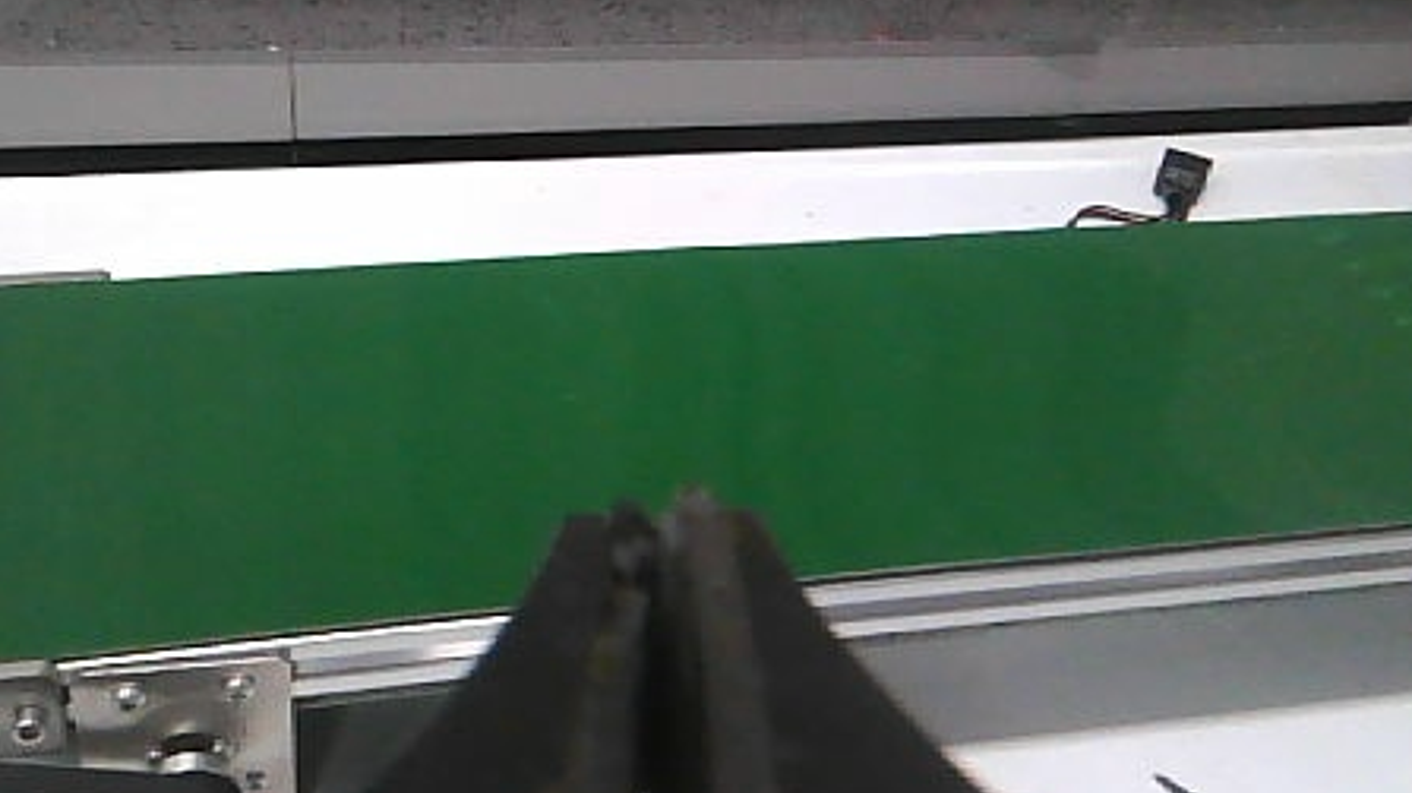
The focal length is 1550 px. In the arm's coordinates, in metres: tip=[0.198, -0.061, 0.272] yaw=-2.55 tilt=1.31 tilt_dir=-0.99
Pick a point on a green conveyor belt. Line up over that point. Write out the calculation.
Green conveyor belt: at (36, 472)
Where the gripper would land: below the picture
Error right in the picture ≈ -0.140 m
Error up in the picture ≈ 0.227 m
Picture right, in the arm's axes = (cos(yaw), sin(yaw)) = (cos(-2.55), sin(-2.55)) = (-0.830, -0.558)
Picture up, in the arm's axes = (-sin(yaw), cos(yaw)) = (0.558, -0.830)
Move = error right × picture right + error up × picture up = -0.140 × (-0.830, -0.558) + 0.227 × (0.558, -0.830) = (0.243, -0.110) m
New position = tip + move = (0.198, -0.061) + (0.243, -0.110) = (0.441, -0.171) m
Length of the move = √(0.243² + (-0.110)²) = 0.267 m
Lined up before the move (within 0.02 m)? 0.267 ≥ 0.02, so no
